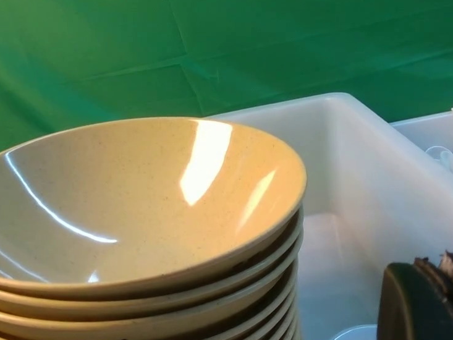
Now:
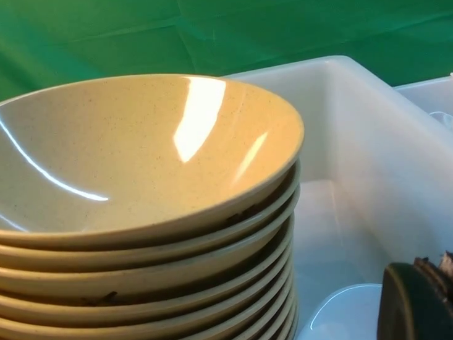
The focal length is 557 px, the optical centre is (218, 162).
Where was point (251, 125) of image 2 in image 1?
[255, 168]
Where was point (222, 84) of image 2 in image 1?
[228, 128]
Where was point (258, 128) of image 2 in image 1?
[262, 172]
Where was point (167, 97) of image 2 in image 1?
[174, 139]
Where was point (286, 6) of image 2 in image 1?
[288, 45]
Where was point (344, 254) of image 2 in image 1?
[348, 290]
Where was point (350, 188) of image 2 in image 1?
[353, 223]
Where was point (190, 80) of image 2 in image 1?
[197, 123]
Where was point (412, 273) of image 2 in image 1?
on the gripper
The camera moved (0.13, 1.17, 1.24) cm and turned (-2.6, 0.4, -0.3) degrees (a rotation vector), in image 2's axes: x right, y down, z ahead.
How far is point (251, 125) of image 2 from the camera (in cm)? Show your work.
In image 1: (255, 168)
Lens distortion: small
Without the rotation = (255, 168) rotated by (2.6, -0.4, 0.3) degrees = (251, 143)
Parallax in y = 143 − 125 = 18 px
Pixels from centre = 143 − 162 = -19 px
Depth = (focal length × move down − pixels from centre × move ahead) / parallax = (557 × 1.17 − (-19) × 1.24) / 18 = (651.69 − (-23.56)) / 18 = 675.25 / 18 = 37.5 cm
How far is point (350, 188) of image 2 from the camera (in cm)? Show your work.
In image 1: (353, 223)
Lens distortion: small
Without the rotation = (353, 223) rotated by (2.6, -0.4, 0.3) degrees = (348, 198)
Parallax in y = 198 − 188 = 10 px
Pixels from centre = 198 − 162 = 36 px
Depth = (focal length × move down − pixels from centre × move ahead) / parallax = (557 × 1.17 − 36 × 1.24) / 10 = (651.69 − 44.64) / 10 = 607.05 / 10 = 60.7 cm
